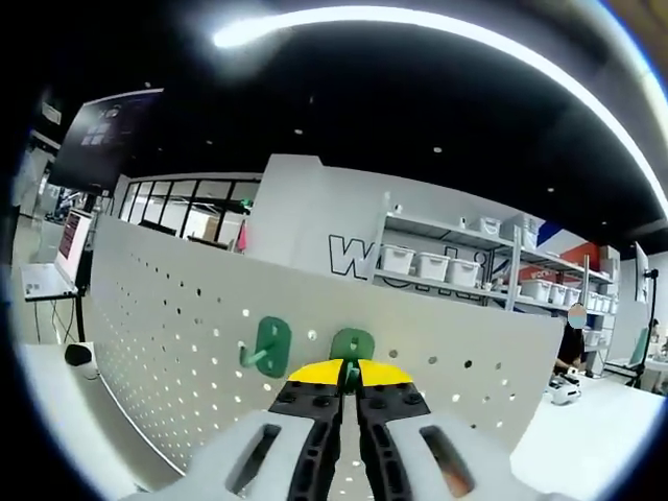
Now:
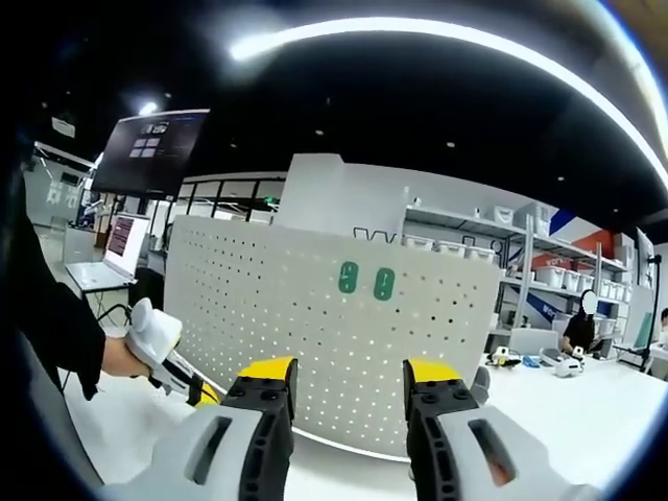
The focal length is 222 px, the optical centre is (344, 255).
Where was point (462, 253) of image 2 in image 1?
[445, 265]
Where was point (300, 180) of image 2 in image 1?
[275, 182]
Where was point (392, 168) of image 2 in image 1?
[374, 173]
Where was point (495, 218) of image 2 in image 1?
[480, 229]
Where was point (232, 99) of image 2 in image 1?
[212, 93]
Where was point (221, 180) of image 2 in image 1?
[197, 179]
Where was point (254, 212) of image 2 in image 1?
[228, 214]
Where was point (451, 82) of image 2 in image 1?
[443, 84]
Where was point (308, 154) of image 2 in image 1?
[286, 156]
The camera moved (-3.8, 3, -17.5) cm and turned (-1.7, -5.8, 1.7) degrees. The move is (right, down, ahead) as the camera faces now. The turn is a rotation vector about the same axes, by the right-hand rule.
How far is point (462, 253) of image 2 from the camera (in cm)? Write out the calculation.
In image 1: (445, 265)
Lens distortion: too large to triangulate
Estimated depth ~ 200.4 cm
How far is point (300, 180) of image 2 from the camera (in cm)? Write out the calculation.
In image 1: (275, 182)
Lens distortion: small
Corrected for the turn = (275, 182) rotated by (1.7, 5.8, -1.7) degrees = (296, 178)
Parallax in x = 296 - 300 = -4 px, too small to triangulate
Estimated depth ~ 299.5 cm
